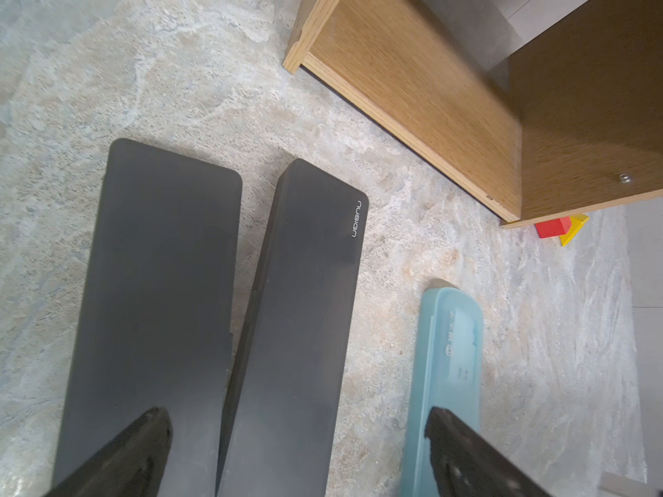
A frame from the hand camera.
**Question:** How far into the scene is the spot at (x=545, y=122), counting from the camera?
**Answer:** approximately 36.3 cm

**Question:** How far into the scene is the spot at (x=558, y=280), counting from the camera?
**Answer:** approximately 43.7 cm

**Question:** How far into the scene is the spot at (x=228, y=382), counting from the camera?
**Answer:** approximately 15.9 cm

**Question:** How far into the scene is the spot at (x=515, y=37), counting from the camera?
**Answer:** approximately 46.9 cm

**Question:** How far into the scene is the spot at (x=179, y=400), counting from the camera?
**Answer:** approximately 12.8 cm

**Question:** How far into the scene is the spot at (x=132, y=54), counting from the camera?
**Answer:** approximately 15.9 cm

